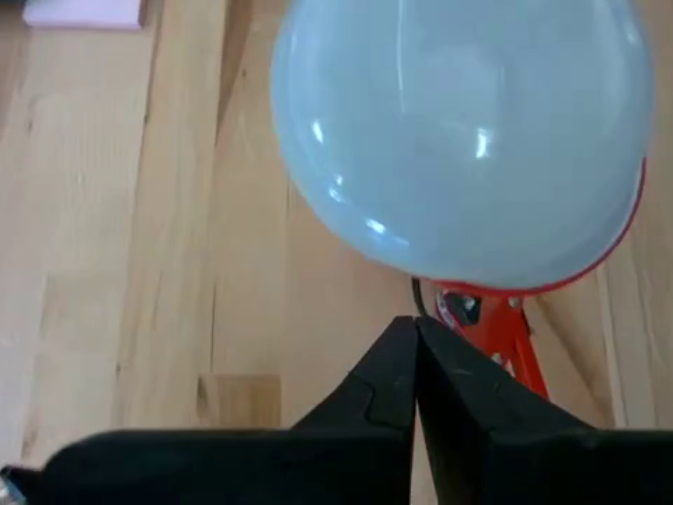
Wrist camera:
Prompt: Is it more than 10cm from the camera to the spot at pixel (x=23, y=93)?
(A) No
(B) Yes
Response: B

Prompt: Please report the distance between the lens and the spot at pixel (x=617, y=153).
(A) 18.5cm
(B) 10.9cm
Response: B

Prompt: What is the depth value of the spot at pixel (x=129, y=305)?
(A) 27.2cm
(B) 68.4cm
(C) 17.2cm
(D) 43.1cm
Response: A

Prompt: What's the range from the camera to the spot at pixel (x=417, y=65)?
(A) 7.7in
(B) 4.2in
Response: B

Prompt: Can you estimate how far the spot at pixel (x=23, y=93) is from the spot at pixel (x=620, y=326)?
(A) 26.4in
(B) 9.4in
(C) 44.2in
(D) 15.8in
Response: D

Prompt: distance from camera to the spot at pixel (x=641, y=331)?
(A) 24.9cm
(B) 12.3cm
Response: A

